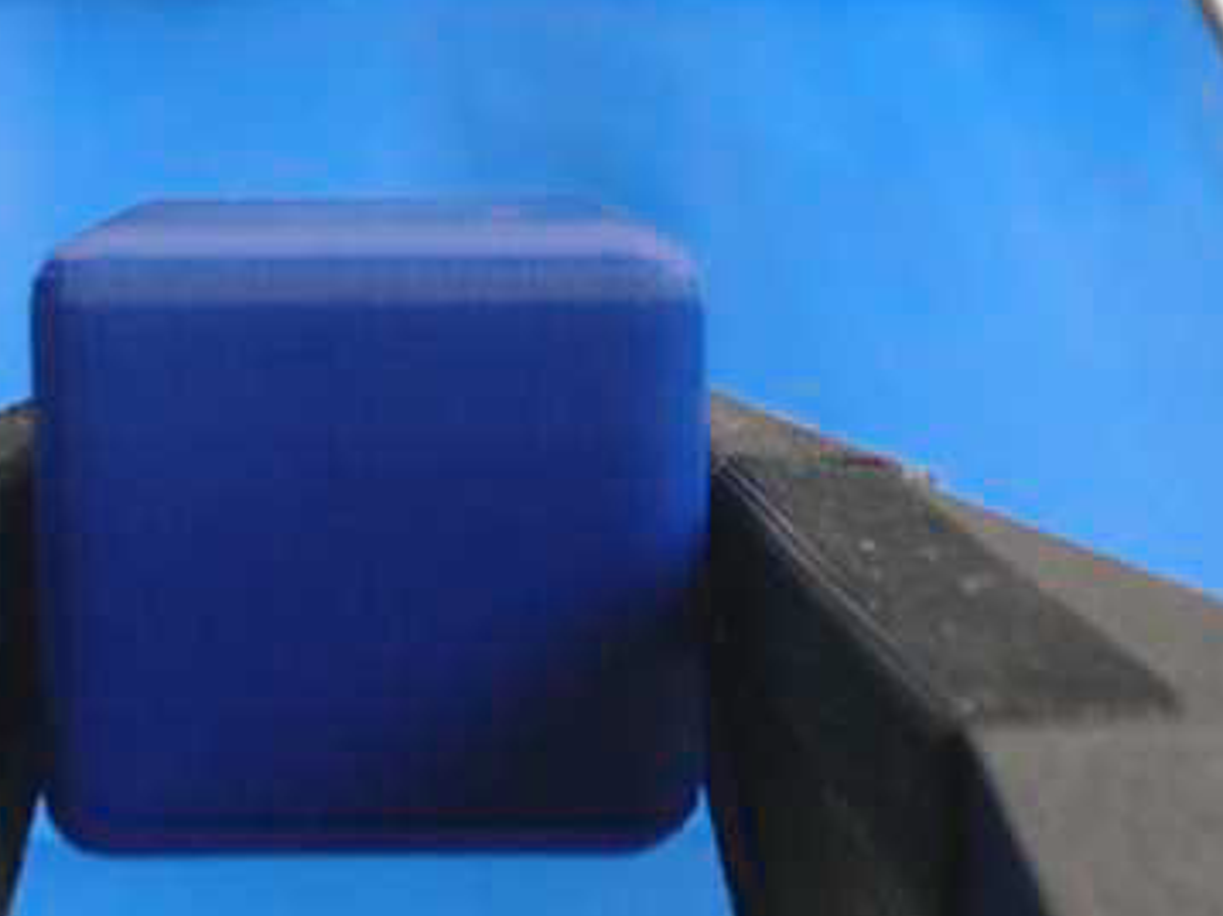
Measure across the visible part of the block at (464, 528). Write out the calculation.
Real size: about 4.1 cm
Endpoints: (39, 528), (705, 528)
Size in the image = 705 - 39 = 666 px
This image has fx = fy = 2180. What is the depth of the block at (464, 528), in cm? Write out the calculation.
Depth = focal length * real size / size in the image = 2180 * 4.1 / 666 = 13.4 cm
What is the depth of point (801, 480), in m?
0.13
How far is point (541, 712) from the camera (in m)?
0.14
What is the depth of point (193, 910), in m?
0.42
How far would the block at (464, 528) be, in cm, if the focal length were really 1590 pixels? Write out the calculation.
Depth = focal length * real size / size in the image = 1590 * 4.1 / 666 = 9.8 cm
